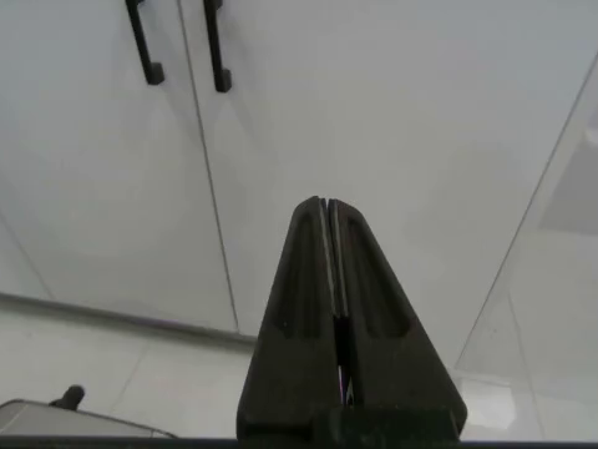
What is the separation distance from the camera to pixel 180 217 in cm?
61.0

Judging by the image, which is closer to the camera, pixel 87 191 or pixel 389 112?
pixel 389 112

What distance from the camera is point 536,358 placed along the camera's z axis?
0.836 metres

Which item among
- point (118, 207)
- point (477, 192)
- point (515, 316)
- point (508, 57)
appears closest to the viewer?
point (508, 57)

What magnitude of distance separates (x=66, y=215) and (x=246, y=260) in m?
0.304

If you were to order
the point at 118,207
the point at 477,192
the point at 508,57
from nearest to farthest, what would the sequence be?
the point at 508,57
the point at 477,192
the point at 118,207

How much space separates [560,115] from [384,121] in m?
0.177

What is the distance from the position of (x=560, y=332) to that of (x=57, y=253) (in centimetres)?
101.6

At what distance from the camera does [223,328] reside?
0.790 metres

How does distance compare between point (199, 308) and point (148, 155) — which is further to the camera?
point (199, 308)

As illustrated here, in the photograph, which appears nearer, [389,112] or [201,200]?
[389,112]

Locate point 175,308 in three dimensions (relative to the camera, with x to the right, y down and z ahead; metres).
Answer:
(-0.239, 0.161, 0.776)

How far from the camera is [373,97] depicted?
0.436m

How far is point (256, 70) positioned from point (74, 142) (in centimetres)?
29.1

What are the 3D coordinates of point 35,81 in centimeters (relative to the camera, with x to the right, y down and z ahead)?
(-33.0, -17.8, 50.1)

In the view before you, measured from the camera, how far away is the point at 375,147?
47.5 centimetres

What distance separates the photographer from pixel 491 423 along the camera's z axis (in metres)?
0.745

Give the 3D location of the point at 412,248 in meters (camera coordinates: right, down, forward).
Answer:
(0.157, 0.034, 0.567)

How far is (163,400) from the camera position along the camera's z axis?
781mm

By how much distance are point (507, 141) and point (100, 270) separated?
68.4cm

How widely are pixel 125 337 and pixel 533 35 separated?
0.893 m

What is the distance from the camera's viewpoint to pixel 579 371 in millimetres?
825

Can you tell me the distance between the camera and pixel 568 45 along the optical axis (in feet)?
1.228
